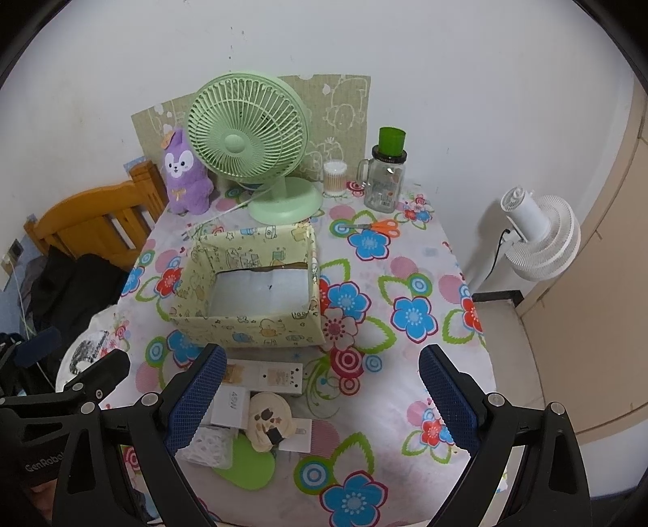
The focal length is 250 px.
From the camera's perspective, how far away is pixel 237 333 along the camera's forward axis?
300 millimetres

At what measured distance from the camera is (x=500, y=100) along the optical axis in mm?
391

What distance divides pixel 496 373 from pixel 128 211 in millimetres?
1691

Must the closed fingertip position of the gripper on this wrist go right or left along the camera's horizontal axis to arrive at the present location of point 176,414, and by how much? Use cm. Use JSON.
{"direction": "left", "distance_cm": 4.9}

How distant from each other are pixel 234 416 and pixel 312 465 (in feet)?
0.39

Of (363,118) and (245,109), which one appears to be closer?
(245,109)

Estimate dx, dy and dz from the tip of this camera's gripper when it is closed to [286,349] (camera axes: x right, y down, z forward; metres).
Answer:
(-0.053, 0.069, 0.226)

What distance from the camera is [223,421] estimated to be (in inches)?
10.16

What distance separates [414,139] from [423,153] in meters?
0.05

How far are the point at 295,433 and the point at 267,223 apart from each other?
0.41 metres

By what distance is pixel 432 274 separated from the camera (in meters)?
0.43

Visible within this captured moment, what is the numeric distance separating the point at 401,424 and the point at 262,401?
0.19 metres

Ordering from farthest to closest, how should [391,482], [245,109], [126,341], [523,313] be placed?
[523,313] → [126,341] → [245,109] → [391,482]

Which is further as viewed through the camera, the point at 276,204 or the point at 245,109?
the point at 276,204

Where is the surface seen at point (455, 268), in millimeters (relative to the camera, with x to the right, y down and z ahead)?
(262, -18, 441)

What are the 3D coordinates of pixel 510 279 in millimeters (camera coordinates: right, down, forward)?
(1019, 11, 1065)

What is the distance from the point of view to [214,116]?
290 millimetres

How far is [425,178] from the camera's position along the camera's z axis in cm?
61.7

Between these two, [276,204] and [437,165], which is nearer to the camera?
[276,204]

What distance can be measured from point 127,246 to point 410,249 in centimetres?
97.9

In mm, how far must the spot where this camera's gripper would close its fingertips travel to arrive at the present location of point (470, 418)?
84

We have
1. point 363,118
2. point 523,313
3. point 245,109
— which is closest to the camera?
point 245,109

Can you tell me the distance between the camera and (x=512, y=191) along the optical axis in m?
0.52

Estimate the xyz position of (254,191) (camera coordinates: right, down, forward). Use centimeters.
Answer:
(-16.7, -21.3, 57.6)

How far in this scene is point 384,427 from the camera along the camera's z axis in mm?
282

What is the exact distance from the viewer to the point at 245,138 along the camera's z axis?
320 millimetres

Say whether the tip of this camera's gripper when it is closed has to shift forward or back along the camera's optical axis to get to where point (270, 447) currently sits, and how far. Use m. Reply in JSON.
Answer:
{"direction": "forward", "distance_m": 0.119}
